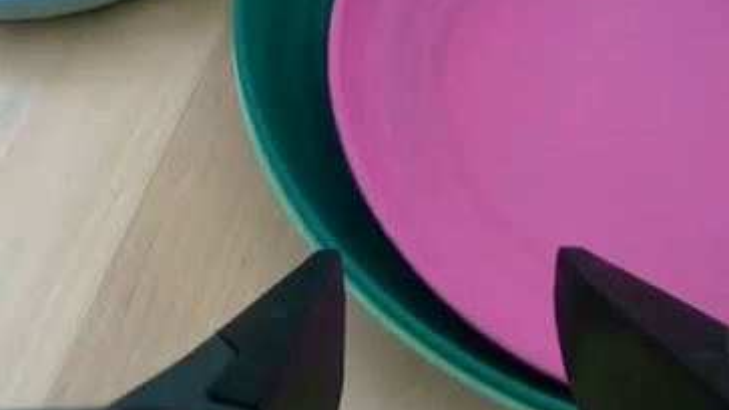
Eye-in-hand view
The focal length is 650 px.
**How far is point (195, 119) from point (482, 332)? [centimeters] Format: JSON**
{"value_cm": 12.0}

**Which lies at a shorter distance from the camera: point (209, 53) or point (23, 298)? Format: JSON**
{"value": "point (23, 298)"}

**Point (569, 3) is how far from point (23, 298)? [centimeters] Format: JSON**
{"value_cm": 19.7}

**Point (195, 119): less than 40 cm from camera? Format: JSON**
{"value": true}

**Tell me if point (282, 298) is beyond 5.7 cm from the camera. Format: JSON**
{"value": true}

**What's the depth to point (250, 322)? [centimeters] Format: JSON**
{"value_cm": 8.0}

